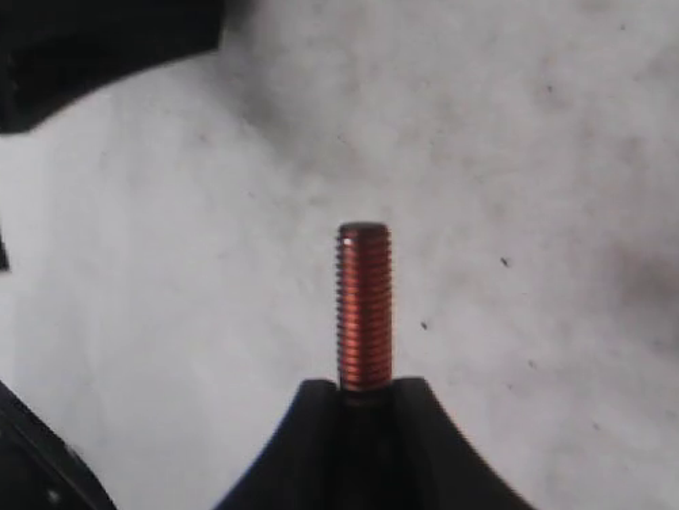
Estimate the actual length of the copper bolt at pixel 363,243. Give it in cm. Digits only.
2.7

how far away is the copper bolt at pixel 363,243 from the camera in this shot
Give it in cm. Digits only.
10.4

